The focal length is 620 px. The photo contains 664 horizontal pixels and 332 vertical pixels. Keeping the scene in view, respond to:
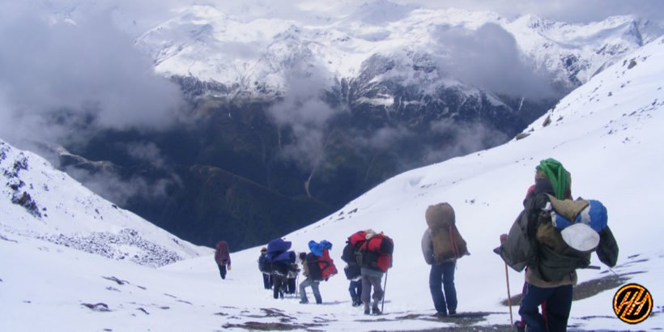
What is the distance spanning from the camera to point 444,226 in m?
12.8

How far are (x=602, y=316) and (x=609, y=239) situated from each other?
344cm

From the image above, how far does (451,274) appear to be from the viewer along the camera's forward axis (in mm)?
12703

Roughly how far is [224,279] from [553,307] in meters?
24.0

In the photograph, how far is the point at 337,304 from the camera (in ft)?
61.9

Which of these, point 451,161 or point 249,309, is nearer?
point 249,309

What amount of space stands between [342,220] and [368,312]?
32453 mm

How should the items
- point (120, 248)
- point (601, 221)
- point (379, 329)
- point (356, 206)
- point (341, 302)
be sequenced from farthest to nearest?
point (120, 248) > point (356, 206) > point (341, 302) > point (379, 329) > point (601, 221)

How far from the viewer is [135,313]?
35.3 ft

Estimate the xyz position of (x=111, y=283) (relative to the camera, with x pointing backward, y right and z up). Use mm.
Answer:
(-13289, -4734, -2510)

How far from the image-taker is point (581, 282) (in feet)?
45.8

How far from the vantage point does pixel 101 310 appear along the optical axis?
10570mm

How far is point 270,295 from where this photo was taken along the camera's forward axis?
850 inches

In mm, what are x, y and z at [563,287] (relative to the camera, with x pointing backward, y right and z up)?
(-7566, 2824, -1489)

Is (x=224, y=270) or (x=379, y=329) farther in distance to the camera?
(x=224, y=270)

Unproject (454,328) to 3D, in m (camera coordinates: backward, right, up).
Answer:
(-10.62, 2.10, -2.78)

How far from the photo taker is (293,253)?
67.9 feet

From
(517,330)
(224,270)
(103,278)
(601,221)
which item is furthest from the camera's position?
(224,270)

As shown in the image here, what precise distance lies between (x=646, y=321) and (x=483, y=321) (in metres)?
3.05

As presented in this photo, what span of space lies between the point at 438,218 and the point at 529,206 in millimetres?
5370

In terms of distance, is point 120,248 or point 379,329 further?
point 120,248

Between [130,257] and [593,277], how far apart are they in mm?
66254

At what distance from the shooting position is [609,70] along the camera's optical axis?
76688mm
